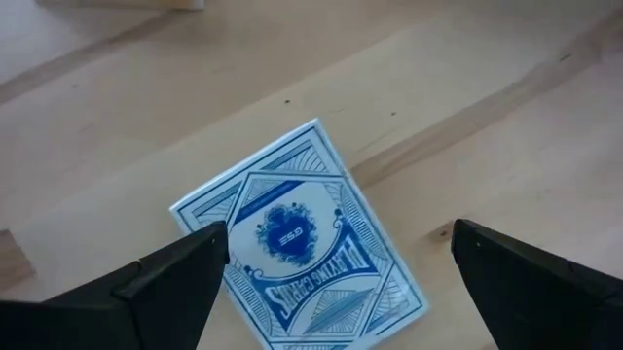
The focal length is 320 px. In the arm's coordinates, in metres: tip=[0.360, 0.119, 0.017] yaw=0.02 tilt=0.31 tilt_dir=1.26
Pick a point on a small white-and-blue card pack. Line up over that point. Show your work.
Small white-and-blue card pack: at (303, 238)
Spot straight below the gripper: (336, 224)
Gap right in the picture ≈ -0.013 m
Gap up in the picture ≈ -0.005 m
Picture right, in the arm's axes = (cos(yaw), sin(yaw)) = (cos(0.02), sin(0.02)) = (1.000, 0.020)
Picture up, in the arm's axes = (-sin(yaw), cos(yaw)) = (-0.020, 1.000)
Move = gap right × picture right + gap up × picture up = -0.013 × (1.000, 0.020) + (-0.005) × (-0.020, 1.000) = (-0.013, -0.005) m
New position = tip + move = (0.360, 0.119) + (-0.013, -0.005) = (0.347, 0.114) m
Length of the move = √((-0.013)² + (-0.005)²) = 0.014 m
Lined up to begin with (within 0.02 m)? 0.014 < 0.02, so yes
